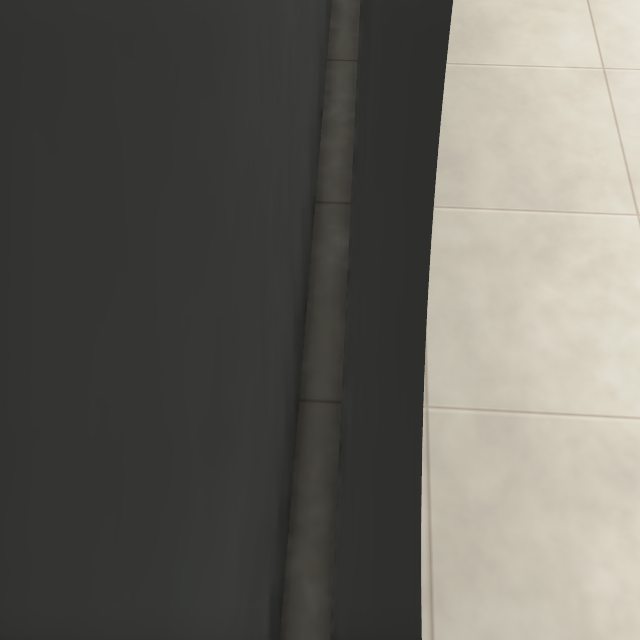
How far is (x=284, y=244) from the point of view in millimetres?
935

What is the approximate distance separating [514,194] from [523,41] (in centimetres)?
67.1

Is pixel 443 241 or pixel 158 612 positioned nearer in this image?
pixel 158 612

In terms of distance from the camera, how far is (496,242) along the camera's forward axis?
5.426ft

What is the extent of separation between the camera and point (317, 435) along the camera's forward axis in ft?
4.602

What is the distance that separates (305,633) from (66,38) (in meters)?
1.239

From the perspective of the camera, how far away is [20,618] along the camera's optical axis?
0.627 feet

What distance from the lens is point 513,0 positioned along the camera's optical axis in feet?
7.045

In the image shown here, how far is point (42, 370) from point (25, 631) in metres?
0.084

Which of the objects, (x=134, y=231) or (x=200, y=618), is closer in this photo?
(x=134, y=231)

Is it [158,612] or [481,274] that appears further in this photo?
[481,274]

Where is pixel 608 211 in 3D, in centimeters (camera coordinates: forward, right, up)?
(169.9, 80.8, 30.4)

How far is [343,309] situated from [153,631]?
4.099ft

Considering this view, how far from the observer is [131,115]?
0.872 ft

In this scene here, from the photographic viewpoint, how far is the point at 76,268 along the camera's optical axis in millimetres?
219

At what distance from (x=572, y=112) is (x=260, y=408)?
1612mm

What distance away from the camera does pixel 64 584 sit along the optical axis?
0.221 meters

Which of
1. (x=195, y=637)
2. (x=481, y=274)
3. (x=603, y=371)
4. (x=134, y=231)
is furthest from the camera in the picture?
(x=481, y=274)

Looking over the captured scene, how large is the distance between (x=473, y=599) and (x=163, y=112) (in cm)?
121.1

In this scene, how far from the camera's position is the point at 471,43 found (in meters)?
2.042

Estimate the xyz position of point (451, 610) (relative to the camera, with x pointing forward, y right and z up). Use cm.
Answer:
(122.6, 26.6, -58.7)

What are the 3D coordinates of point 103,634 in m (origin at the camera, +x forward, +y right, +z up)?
(0.262, -0.094, -0.136)

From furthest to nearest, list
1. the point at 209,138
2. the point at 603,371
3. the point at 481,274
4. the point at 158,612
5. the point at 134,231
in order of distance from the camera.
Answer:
1. the point at 481,274
2. the point at 603,371
3. the point at 209,138
4. the point at 158,612
5. the point at 134,231
